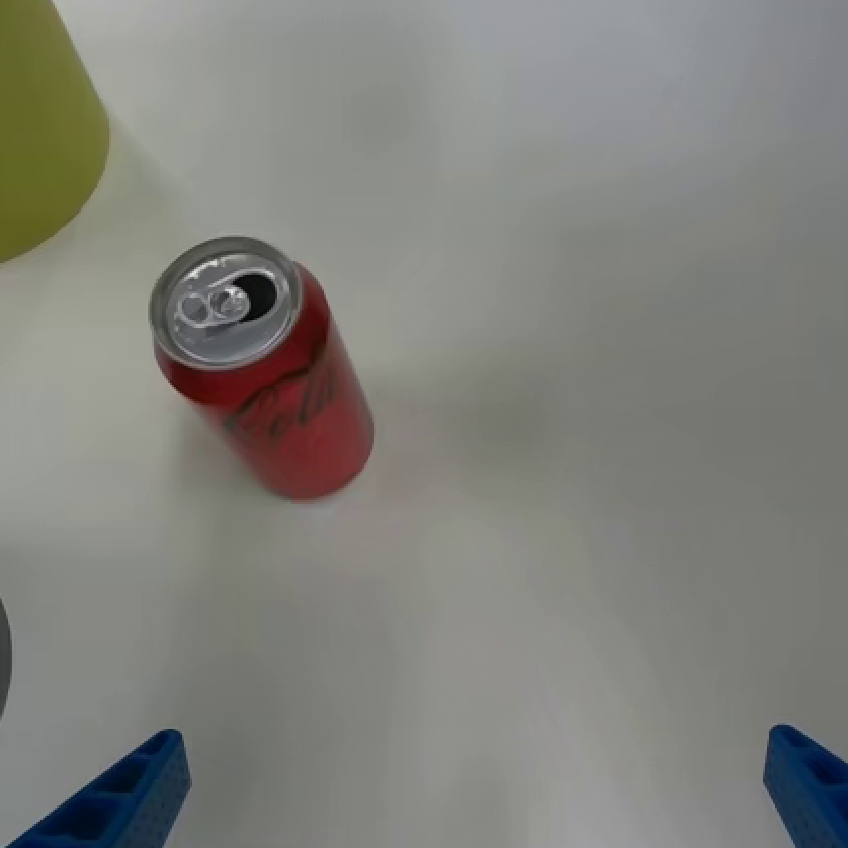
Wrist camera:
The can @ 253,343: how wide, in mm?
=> Close to 61mm.
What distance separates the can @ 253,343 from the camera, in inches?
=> Close to 10.7in.
